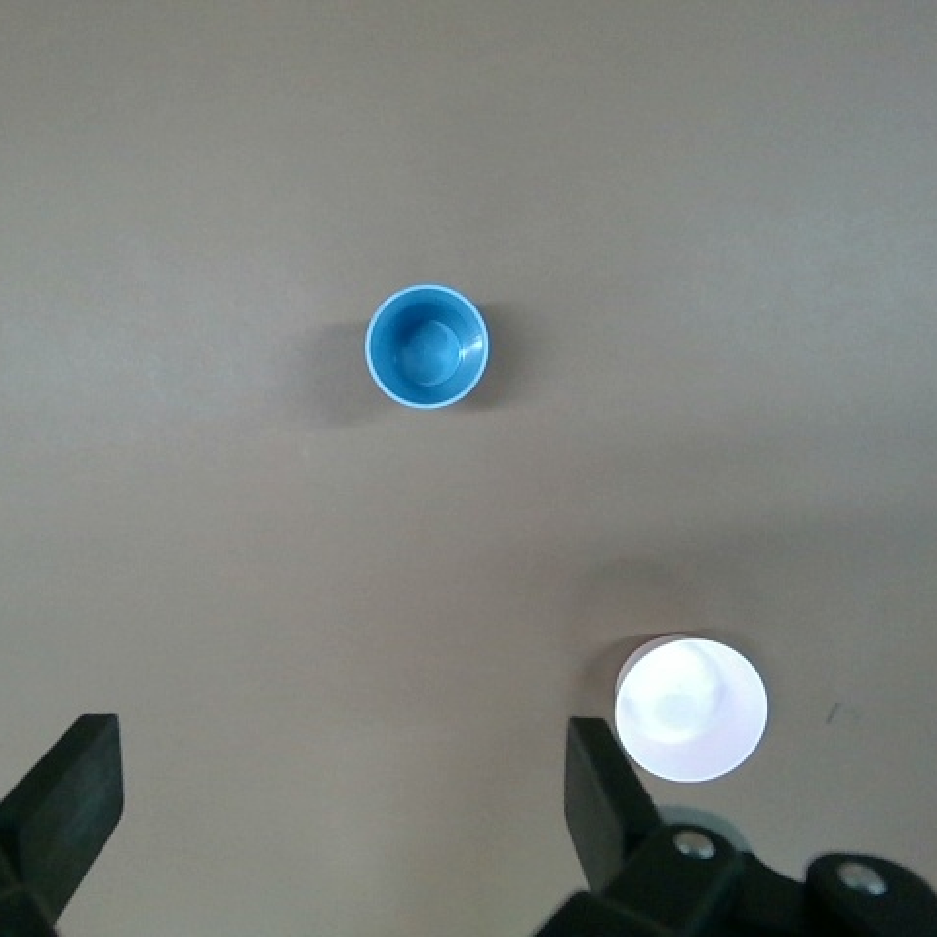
1. Any idea how wide the blue cup @ (426, 346) is in millimeters?
approximately 90 millimeters
